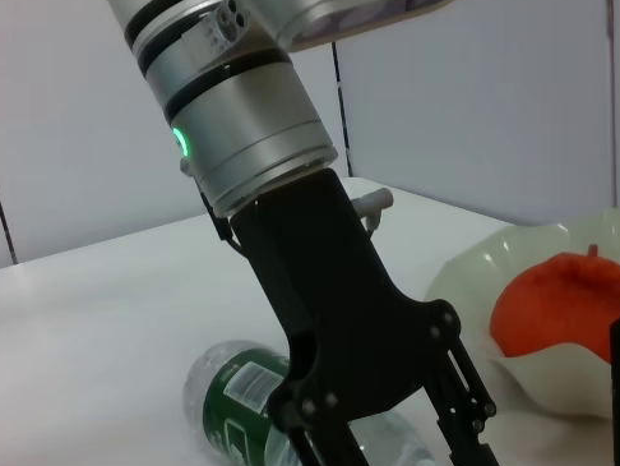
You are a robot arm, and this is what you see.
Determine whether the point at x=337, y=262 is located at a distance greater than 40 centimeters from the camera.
No
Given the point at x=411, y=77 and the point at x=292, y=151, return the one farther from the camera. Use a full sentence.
Of the point at x=411, y=77 and the point at x=292, y=151, the more remote from the camera is the point at x=411, y=77.
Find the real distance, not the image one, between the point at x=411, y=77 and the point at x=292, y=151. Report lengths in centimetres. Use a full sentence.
From the point at x=411, y=77 to the point at x=292, y=151 it is 54.6 centimeters.
